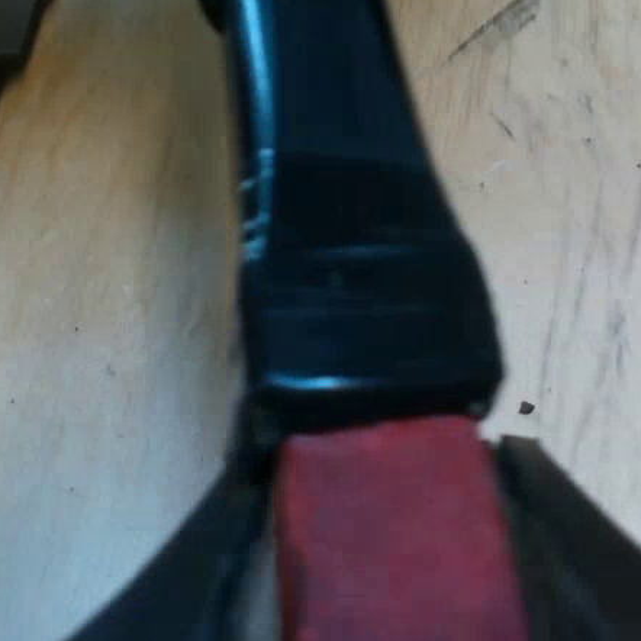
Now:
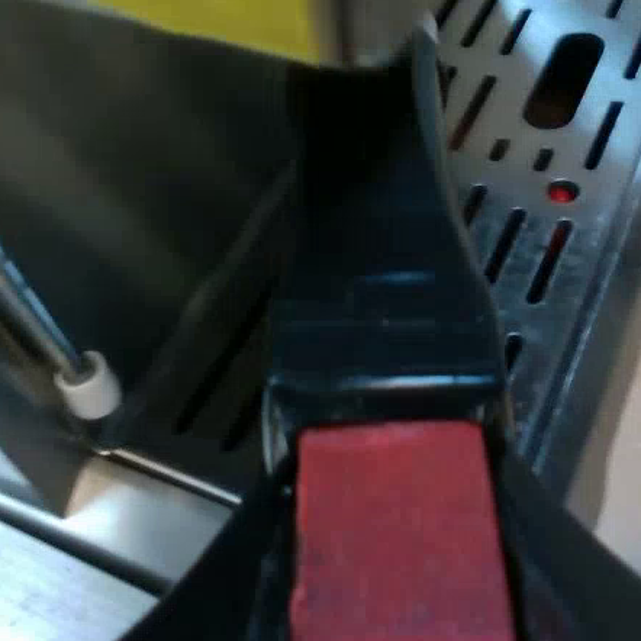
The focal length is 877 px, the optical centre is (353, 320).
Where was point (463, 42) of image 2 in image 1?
out of view
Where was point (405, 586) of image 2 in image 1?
moved
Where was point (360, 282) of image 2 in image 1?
moved
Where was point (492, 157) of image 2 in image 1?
out of view
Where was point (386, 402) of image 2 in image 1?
moved
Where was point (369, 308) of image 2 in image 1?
moved
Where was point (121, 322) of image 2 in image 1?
out of view
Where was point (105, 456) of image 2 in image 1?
out of view
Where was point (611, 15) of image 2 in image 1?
out of view
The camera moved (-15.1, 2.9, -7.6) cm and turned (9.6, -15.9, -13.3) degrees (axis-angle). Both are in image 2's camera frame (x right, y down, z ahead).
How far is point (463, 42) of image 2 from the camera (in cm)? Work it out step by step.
Match in image 1: out of view, so can't triangulate
Depth ≈ 34.8 cm
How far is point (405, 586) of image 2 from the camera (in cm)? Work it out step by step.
Match in image 1: it moved, so can't triangulate
Depth ≈ 8.2 cm
